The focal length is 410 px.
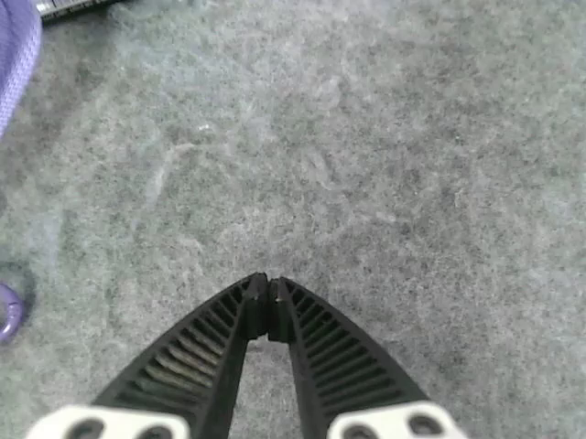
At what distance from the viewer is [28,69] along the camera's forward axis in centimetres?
12.7

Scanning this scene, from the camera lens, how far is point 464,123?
0.143 meters

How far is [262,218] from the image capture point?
0.449ft

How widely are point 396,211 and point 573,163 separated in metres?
0.064

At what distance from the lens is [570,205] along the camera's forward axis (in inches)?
5.58

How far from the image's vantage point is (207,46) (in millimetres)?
143

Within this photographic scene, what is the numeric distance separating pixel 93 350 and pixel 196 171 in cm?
6.5

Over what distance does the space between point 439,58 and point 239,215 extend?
8.9 cm

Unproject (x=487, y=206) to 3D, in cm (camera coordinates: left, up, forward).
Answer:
(-6.3, 0.5, 14.1)

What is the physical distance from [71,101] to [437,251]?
13.2cm

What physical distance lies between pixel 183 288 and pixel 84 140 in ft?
0.194

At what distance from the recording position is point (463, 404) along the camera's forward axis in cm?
13.3

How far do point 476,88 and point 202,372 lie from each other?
127 mm

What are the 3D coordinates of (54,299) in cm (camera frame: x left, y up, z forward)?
(7.8, -2.5, 13.1)

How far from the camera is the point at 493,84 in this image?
0.146 meters

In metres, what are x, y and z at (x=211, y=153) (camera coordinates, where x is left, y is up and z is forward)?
(0.030, 0.023, 0.139)

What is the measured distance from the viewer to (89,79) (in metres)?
0.139

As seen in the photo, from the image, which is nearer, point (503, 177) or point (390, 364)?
point (390, 364)

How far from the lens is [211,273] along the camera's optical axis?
0.440 ft

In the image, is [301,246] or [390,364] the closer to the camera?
[390,364]
